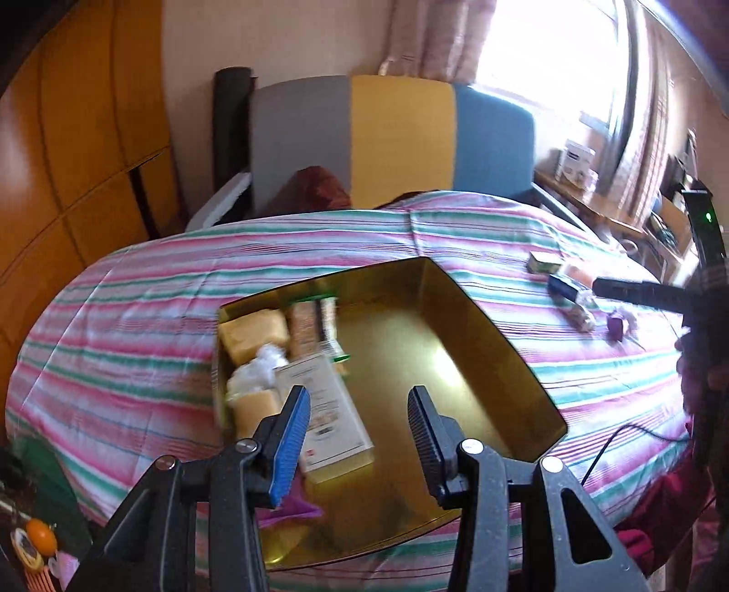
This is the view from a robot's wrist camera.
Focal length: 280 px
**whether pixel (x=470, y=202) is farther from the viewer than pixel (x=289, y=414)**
yes

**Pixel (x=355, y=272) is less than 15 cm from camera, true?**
no

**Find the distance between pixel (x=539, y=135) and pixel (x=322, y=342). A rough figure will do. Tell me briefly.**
About 157 cm.

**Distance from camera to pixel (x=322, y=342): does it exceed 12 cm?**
yes

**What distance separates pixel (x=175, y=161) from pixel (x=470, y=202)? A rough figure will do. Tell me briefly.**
Estimated: 135 cm.

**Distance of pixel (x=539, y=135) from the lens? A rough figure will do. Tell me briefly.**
I'd estimate 100 cm.

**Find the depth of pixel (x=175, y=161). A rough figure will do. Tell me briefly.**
101 cm, roughly.

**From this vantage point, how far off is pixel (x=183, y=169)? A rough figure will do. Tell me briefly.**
106 cm.

